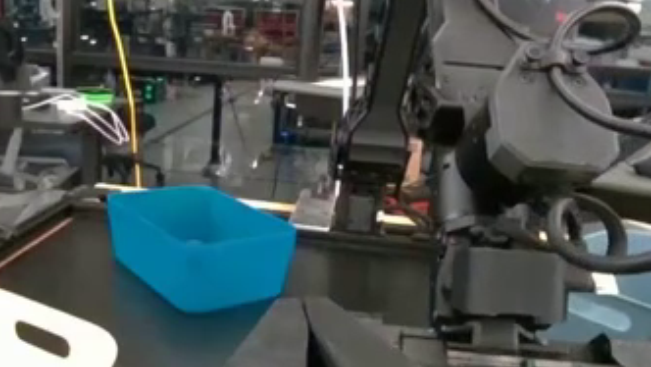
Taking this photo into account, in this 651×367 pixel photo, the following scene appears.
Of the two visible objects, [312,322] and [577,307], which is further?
[577,307]

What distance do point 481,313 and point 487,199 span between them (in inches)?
2.52

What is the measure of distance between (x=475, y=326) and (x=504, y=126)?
10.5 cm

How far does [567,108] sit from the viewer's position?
1.063 ft

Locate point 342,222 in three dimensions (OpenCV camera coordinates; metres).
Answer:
(0.017, 0.048, 0.777)

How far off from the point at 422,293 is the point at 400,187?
0.184m

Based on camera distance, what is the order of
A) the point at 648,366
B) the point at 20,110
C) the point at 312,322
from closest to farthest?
the point at 312,322 < the point at 648,366 < the point at 20,110

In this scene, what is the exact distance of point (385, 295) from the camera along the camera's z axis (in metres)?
0.625

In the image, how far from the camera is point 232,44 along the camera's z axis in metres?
3.504

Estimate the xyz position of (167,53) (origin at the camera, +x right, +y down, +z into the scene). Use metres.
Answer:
(-0.891, -0.725, 3.513)

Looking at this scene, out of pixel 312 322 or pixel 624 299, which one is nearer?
pixel 312 322

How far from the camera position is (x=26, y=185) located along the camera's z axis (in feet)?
10.271

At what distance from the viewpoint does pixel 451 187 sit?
38.0cm

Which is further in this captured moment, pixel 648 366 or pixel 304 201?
pixel 304 201

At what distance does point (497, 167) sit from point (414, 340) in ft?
0.327

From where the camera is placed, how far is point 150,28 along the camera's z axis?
3.491 metres

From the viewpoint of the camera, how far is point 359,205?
766 mm

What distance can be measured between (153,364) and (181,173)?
318.7cm

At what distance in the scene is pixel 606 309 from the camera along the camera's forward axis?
1.604ft

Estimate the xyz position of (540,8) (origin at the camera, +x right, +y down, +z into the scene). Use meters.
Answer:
(0.387, -0.318, 1.240)

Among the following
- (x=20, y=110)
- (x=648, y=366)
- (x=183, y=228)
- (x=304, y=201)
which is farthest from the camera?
(x=20, y=110)

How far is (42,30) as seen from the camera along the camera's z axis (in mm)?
3372

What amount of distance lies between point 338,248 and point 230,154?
9.188 ft
